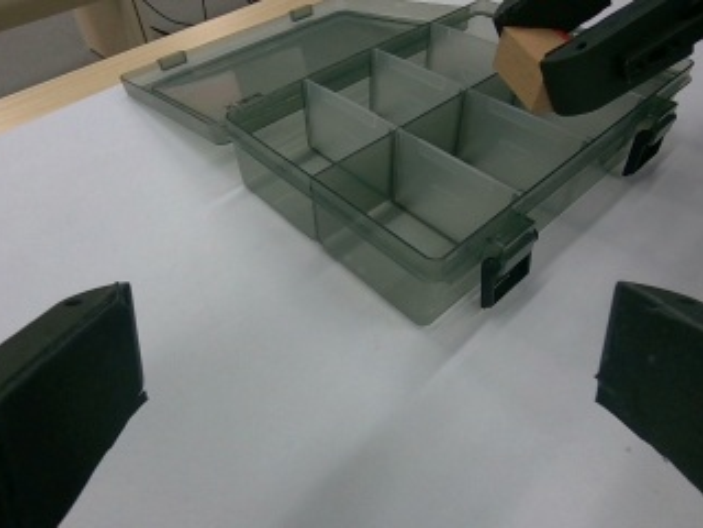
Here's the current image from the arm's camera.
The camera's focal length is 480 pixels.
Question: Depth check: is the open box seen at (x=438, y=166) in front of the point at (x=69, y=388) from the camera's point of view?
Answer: no

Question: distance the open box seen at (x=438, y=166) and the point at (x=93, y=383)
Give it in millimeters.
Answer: 161 millimeters

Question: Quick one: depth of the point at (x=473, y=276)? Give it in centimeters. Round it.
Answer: Approximately 19 centimeters.

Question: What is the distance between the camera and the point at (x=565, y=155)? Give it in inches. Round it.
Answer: Maybe 8 inches.

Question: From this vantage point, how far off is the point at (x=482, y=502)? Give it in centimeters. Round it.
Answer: Somewhere near 15 centimeters.

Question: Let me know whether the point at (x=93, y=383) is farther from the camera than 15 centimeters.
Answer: no

